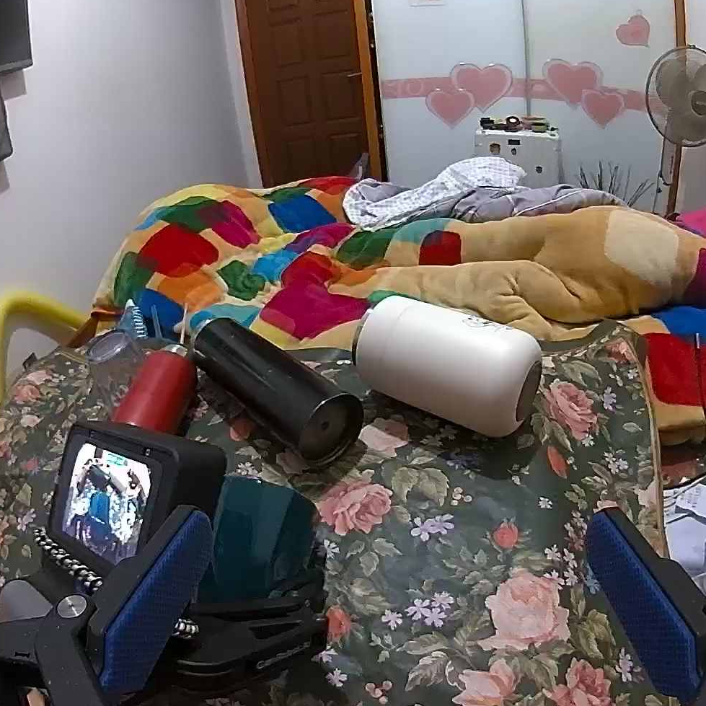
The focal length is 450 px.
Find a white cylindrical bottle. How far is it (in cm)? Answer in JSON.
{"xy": [462, 368], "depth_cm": 31.2}
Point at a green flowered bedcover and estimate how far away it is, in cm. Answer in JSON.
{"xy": [478, 699], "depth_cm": 20.2}
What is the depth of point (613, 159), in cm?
177.8
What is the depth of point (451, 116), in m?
1.83
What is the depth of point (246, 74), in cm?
224.1
